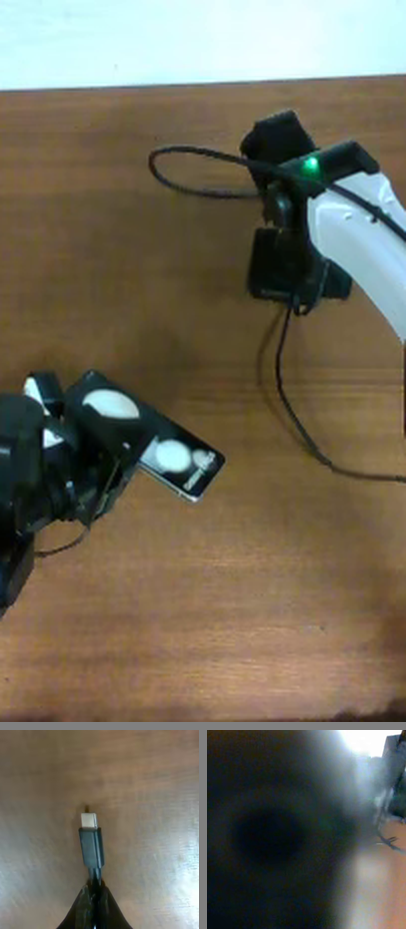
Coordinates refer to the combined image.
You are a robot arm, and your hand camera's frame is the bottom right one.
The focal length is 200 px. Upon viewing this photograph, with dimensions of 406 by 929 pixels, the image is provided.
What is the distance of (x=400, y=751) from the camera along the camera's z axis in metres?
0.27

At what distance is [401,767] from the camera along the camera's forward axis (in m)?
0.26

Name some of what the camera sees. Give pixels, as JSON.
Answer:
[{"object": "phone", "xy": [259, 835]}]

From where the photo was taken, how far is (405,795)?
0.24 metres

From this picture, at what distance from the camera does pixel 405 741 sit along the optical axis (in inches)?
10.70
